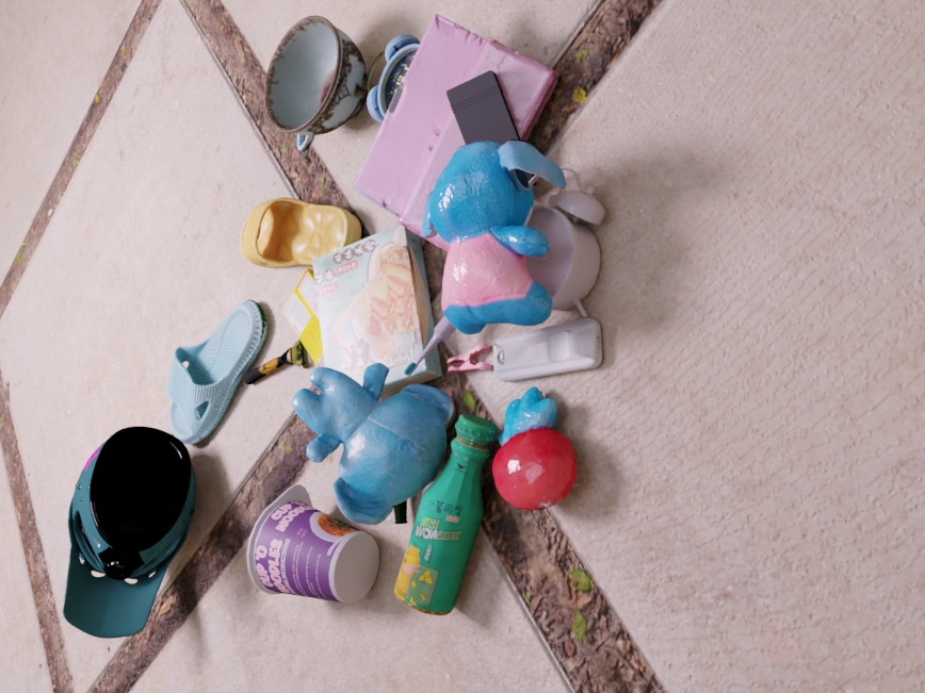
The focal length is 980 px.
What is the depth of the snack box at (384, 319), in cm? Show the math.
Opposite edges: (362, 238), (387, 394)
Actual span ≈ 19.2 cm
Span in the image = sqrt((387 - 362)^2 + (394 - 238)^2) = 158 px
Distance = focal length * actual span / span in the image = 980 * 19.2 / 158 = 119.1 cm
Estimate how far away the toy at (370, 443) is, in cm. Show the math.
Opposite edges: (293, 410), (454, 410)
Actual span ≈ 18.0 cm
Span in the image = 454 - 293 = 161 px
Distance = focal length * actual span / span in the image = 980 * 18.0 / 161 = 109.6 cm
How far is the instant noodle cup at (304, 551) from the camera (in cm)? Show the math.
Opposite edges: (245, 551), (380, 551)
Actual span ≈ 16.1 cm
Span in the image = 380 - 245 = 135 px
Distance = focal length * actual span / span in the image = 980 * 16.1 / 135 = 116.9 cm
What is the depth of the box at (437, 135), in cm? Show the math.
Opposite edges: (497, 41), (407, 228)
Actual span ≈ 23.6 cm
Span in the image = sqrt((497 - 407)^2 + (228 - 41)^2) = 208 px
Distance = focal length * actual span / span in the image = 980 * 23.6 / 208 = 111.2 cm
